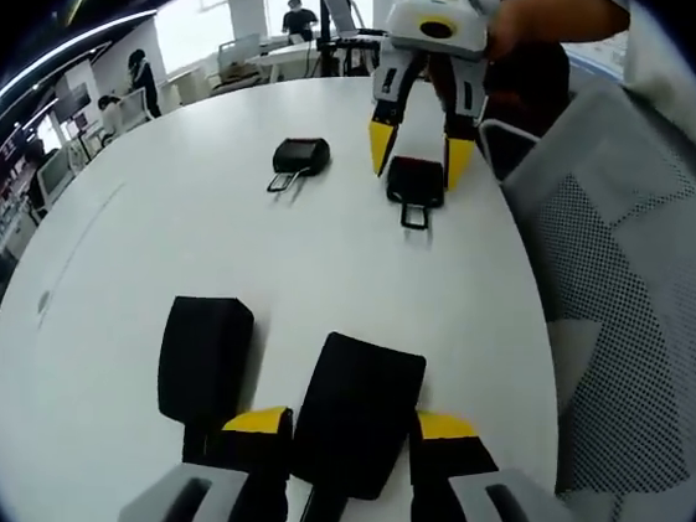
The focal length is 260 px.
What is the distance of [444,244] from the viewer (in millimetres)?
193

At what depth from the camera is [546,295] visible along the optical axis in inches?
7.11

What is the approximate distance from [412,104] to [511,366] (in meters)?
0.420

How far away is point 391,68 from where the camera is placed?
0.595ft

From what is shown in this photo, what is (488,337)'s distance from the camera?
14.6cm

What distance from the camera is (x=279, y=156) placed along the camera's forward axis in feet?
0.787

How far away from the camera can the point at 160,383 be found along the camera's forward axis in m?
0.107

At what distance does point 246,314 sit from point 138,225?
213 millimetres

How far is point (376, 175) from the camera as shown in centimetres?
24.7

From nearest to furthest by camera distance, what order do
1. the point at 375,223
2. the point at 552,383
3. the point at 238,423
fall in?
the point at 238,423, the point at 552,383, the point at 375,223

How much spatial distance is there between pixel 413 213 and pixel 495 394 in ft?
0.494

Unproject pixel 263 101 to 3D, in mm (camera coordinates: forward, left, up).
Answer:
(442, 167, 327)

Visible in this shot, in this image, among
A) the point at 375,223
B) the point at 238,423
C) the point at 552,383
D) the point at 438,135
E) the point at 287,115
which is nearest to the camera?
the point at 238,423

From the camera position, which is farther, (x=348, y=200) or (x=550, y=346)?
(x=348, y=200)

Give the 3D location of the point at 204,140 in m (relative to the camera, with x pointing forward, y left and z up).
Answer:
(0.344, 0.227, 0.198)

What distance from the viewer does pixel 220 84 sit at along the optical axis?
187.8cm

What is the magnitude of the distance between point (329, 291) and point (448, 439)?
0.116 m

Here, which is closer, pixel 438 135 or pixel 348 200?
pixel 348 200

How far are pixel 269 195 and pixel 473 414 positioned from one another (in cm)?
23.8

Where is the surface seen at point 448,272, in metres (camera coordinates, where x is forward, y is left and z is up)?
(0.177, -0.071, -0.007)

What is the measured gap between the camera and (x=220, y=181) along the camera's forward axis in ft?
0.848

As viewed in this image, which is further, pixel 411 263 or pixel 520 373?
pixel 411 263

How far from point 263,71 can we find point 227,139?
7.081 feet
